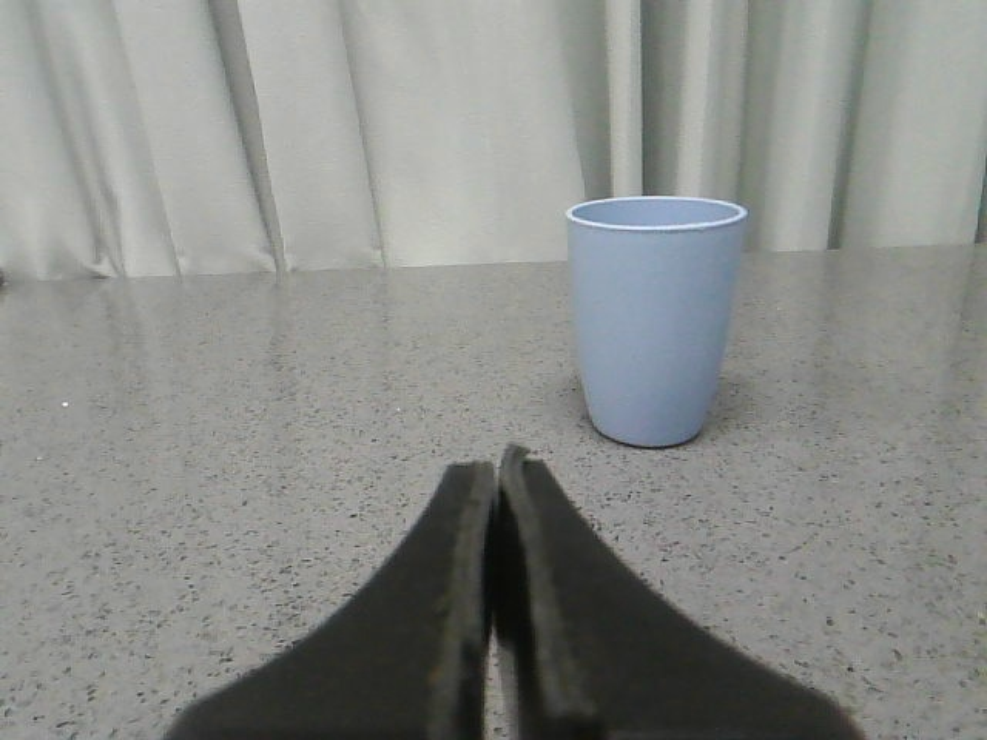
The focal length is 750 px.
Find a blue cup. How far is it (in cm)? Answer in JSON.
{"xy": [653, 261], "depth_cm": 30.5}
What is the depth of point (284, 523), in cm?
30.0
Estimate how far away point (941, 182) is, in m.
0.692
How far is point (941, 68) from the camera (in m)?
0.664
